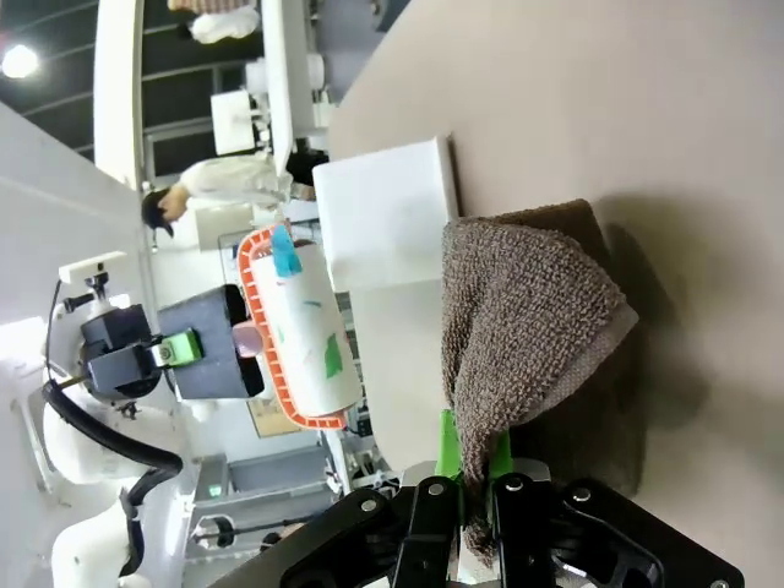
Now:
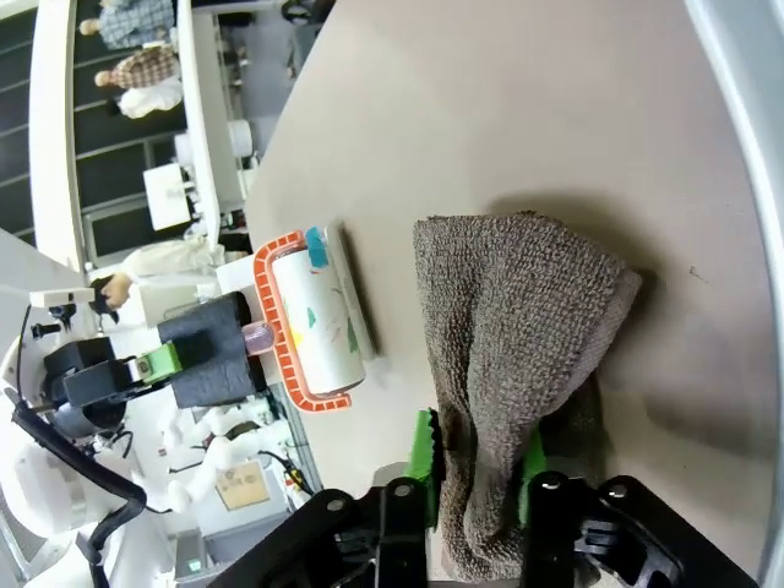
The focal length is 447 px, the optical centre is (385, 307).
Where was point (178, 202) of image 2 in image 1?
[243, 129]
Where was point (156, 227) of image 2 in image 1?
[219, 151]
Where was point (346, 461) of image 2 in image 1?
[404, 388]
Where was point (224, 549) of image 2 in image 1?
[247, 477]
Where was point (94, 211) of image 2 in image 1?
[157, 132]
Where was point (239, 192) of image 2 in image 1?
[313, 122]
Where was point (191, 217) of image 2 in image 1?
[255, 145]
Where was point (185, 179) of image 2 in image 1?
[253, 107]
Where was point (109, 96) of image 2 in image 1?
[181, 20]
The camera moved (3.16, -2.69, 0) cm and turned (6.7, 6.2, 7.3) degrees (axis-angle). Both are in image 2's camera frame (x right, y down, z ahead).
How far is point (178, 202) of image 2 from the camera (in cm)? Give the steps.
In image 1: (243, 129)
Lens distortion: too large to triangulate
Depth by eye ≈ 424.1 cm
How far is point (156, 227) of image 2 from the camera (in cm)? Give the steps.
In image 1: (219, 151)
Lens distortion: too large to triangulate
Depth by eye ≈ 416.3 cm
